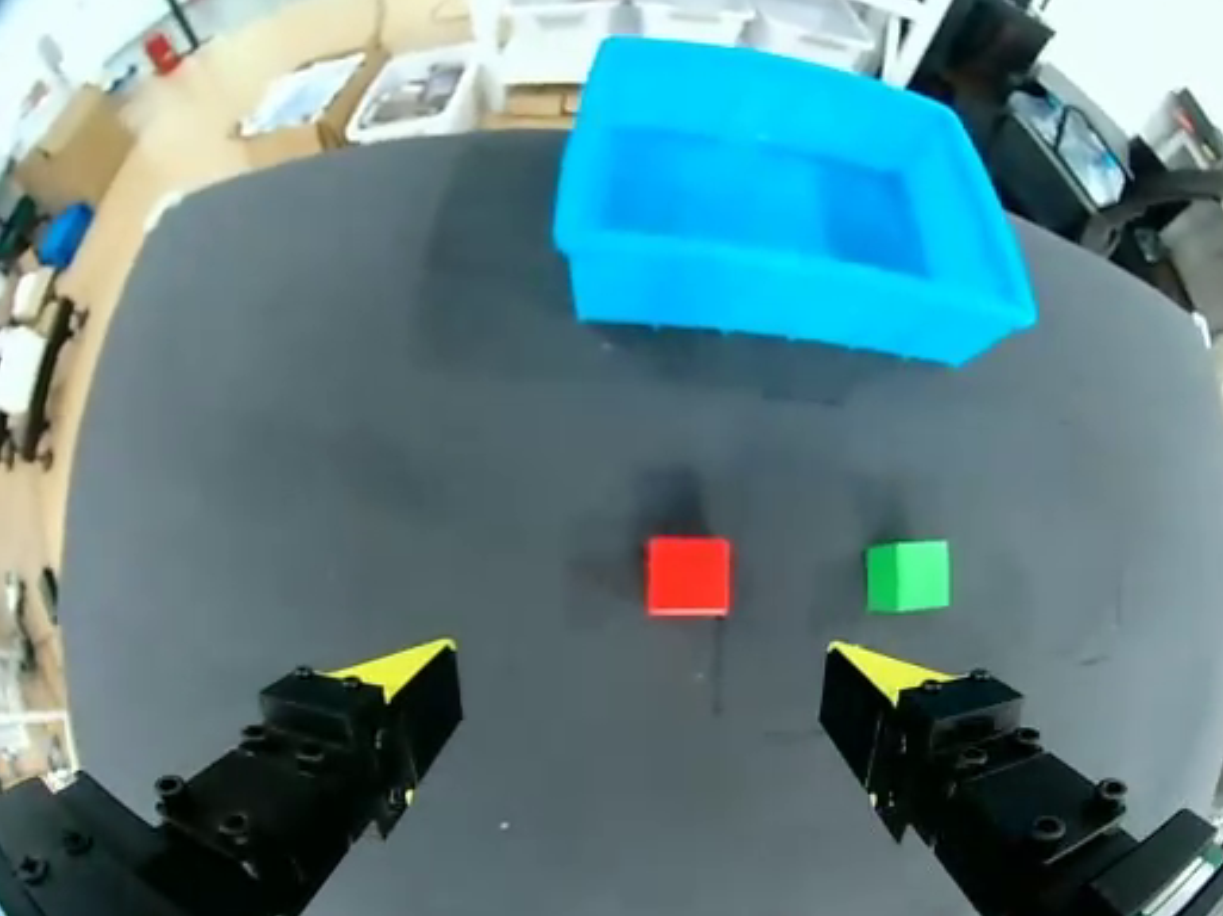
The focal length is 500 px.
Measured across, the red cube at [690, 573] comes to 34 mm.
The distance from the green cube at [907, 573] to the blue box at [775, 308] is 132 mm.
